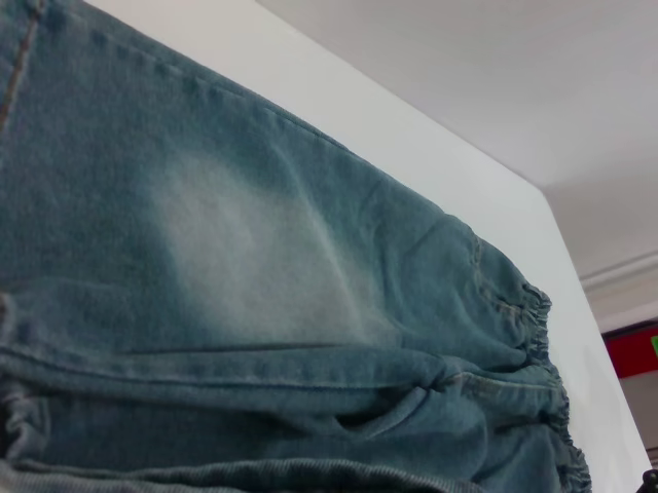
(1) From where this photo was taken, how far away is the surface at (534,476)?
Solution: 40.1cm, roughly.
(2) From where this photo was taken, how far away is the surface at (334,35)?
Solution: 45.9cm, roughly.
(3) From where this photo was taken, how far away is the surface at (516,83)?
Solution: 57.5cm, roughly.
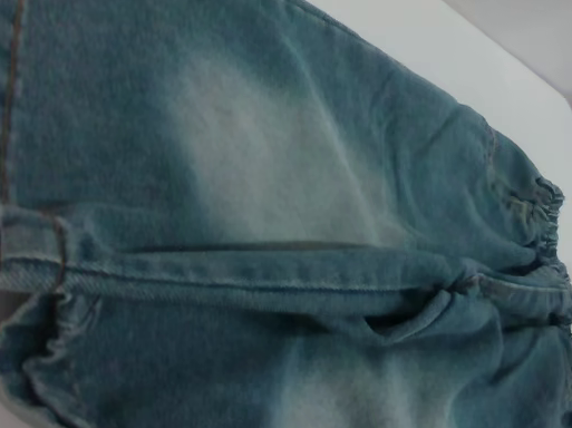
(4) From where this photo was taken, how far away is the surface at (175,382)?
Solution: 22.1cm, roughly.
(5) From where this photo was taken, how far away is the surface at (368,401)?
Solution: 29.1cm, roughly.
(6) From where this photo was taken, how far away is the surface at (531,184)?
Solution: 53.7cm, roughly.
